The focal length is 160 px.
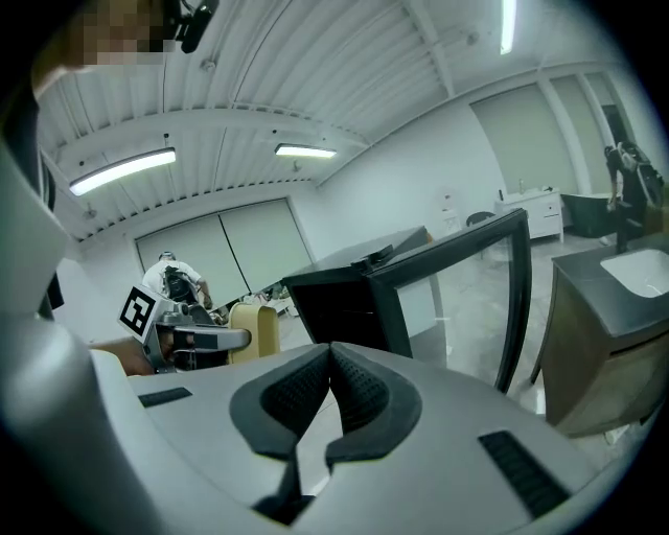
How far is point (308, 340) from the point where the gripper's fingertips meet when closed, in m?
2.182

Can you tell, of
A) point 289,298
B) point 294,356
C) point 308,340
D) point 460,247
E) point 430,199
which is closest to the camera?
point 294,356

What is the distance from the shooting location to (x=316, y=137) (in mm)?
2397

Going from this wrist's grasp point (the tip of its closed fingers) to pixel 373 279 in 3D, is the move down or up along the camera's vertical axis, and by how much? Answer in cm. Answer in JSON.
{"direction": "up", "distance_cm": 3.2}

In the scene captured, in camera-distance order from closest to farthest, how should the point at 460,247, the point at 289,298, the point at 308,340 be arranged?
the point at 460,247 → the point at 308,340 → the point at 289,298

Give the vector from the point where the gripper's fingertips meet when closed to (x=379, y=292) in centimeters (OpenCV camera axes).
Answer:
(7.1, -1.4, 10.3)

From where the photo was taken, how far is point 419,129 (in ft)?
7.158

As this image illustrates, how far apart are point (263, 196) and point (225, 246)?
57.04 inches

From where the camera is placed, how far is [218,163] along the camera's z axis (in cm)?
196.0

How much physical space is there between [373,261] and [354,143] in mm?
3478

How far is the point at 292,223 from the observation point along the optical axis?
4.011 meters

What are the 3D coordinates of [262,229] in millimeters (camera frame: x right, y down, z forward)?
(-1644, -806, 3484)

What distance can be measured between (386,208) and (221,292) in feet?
12.789

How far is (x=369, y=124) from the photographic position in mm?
2427

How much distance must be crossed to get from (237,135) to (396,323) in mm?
2702

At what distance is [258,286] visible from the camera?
330.1 cm

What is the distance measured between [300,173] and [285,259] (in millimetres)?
2228

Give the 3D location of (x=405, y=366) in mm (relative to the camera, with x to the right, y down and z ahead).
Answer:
(36, 51, 67)

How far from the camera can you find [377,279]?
20.7 cm

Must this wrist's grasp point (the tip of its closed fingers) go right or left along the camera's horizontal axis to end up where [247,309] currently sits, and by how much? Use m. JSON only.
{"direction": "left", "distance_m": 0.127}

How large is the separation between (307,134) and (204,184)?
2.070 meters

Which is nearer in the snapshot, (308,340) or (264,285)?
(308,340)

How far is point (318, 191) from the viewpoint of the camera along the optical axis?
14.678 ft

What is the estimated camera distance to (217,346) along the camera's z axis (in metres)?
0.167

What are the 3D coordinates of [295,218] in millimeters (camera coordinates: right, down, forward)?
(-1000, -1187, 4036)

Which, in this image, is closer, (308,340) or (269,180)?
(308,340)

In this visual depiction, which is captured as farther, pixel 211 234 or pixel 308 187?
pixel 308 187
